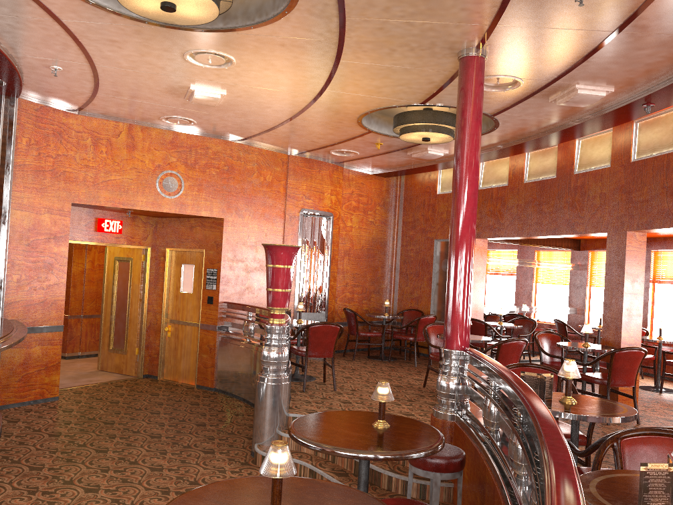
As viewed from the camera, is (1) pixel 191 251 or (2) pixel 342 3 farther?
(1) pixel 191 251

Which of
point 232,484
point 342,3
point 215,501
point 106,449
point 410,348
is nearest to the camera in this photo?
point 215,501

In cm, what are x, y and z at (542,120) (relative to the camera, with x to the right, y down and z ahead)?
(228, -146, 657)

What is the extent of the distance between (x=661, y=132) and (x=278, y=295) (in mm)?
4446

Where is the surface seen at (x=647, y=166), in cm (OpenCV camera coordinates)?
(340, -94, 650)

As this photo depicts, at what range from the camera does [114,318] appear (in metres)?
9.30

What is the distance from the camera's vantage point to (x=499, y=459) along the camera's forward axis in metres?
3.41

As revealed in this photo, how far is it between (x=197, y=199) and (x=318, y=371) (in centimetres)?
291

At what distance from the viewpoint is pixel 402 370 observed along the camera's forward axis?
8651mm

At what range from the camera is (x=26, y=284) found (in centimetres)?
693

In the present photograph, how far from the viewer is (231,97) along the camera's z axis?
6.42 metres

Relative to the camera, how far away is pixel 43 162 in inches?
278

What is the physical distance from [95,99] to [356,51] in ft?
11.7

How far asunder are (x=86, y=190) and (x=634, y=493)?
23.2 ft

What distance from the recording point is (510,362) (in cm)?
627

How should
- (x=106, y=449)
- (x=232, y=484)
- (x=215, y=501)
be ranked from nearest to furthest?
(x=215, y=501) < (x=232, y=484) < (x=106, y=449)

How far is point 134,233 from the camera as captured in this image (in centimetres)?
877

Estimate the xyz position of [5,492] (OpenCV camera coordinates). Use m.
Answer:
(-2.48, 1.80, 4.42)

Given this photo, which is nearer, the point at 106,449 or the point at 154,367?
the point at 106,449

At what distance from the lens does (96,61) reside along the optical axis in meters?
5.51

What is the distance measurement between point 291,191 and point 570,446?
22.2 feet

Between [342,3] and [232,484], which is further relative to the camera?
[342,3]

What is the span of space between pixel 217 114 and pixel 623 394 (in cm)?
560
